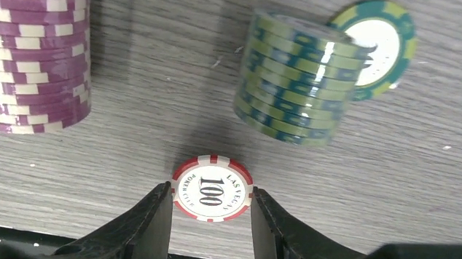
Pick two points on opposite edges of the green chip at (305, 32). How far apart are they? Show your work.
Actual span ≈ 3.6 cm
Endpoints: (253, 18), (370, 51)
Span in the image = √((370 − 253)² + (51 − 18)²) = 122 px
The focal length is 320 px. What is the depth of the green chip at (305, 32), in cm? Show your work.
Distance from the camera = focal length × actual span / span in the image = 320 × 3.6 / 122 = 9.4 cm
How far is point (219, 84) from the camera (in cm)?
13.3
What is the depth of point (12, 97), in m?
0.091
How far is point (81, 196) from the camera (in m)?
0.163
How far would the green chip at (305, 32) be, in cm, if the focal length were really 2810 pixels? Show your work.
Distance from the camera = focal length × actual span / span in the image = 2810 × 3.6 / 122 = 82.9 cm
